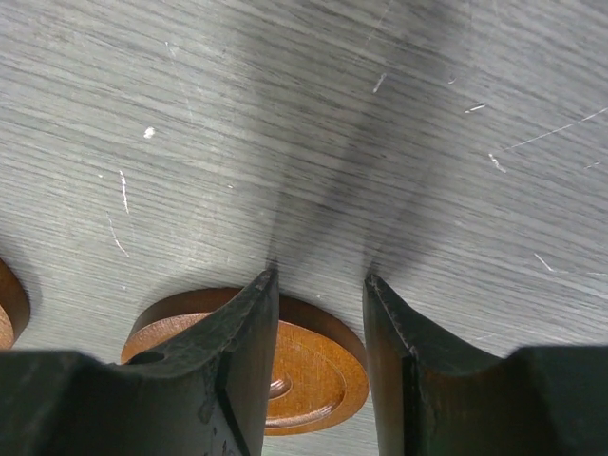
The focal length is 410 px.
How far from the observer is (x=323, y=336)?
155 mm

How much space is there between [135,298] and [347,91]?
0.12 m

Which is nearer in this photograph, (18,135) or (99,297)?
(18,135)

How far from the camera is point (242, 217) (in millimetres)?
132

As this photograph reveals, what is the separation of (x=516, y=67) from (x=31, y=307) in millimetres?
196

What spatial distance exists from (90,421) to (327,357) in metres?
0.13

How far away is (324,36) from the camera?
9.3 cm

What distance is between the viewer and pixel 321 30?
92 millimetres

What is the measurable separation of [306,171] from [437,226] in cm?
4.5

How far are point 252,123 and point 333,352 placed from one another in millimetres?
96

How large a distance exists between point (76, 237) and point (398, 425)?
0.12m

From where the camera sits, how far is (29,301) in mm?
173

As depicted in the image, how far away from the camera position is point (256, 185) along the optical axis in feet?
0.40

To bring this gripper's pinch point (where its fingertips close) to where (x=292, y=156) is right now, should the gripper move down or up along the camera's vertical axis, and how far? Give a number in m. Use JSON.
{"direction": "up", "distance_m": 0.040}

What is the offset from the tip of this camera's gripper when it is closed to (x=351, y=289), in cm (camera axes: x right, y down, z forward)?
(1.2, 0.3, 0.2)

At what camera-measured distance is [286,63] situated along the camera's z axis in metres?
0.10

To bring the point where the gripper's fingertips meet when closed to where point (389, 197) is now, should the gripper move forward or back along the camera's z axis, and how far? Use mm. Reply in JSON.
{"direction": "back", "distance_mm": 28}

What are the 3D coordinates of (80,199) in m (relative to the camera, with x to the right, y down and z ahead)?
(-0.070, -0.009, 0.133)

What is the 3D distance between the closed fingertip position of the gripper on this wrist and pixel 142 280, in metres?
0.07

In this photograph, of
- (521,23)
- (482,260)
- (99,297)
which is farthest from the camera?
(99,297)

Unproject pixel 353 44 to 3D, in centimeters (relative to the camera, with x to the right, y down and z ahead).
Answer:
(1.1, -4.2, 9.3)

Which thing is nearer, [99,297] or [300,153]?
[300,153]

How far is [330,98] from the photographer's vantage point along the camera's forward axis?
10.3 cm

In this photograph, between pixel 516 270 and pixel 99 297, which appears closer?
pixel 516 270

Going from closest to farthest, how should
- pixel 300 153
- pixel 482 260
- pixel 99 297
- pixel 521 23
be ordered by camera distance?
pixel 521 23
pixel 300 153
pixel 482 260
pixel 99 297

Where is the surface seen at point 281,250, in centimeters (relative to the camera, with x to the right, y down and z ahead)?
(-0.7, 0.8, 14.0)

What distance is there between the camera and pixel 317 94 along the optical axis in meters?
0.10
